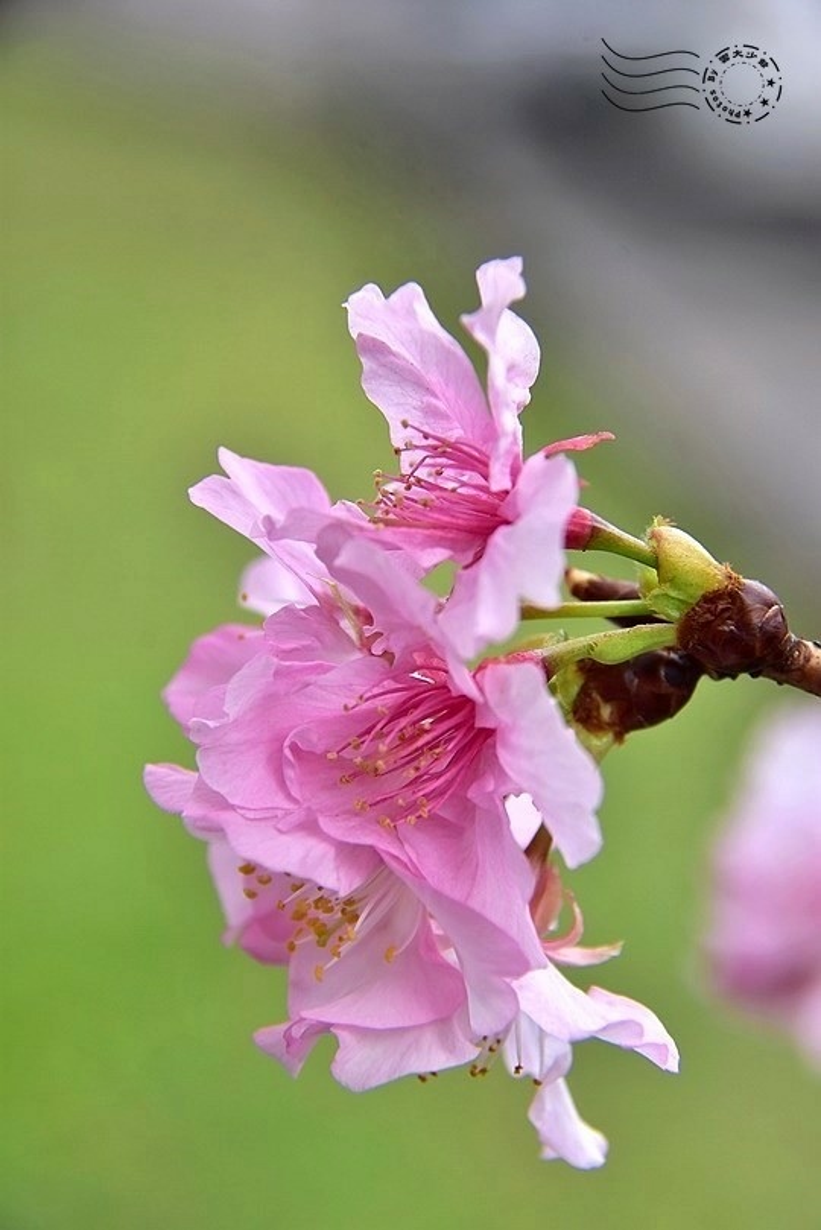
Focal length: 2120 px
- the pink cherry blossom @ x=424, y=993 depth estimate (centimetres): 16.8
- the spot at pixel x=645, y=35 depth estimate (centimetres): 20.0
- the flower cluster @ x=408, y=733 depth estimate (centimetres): 16.9
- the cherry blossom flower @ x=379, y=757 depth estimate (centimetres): 16.8
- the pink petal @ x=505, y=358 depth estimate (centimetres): 16.0
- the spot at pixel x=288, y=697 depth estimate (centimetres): 16.7
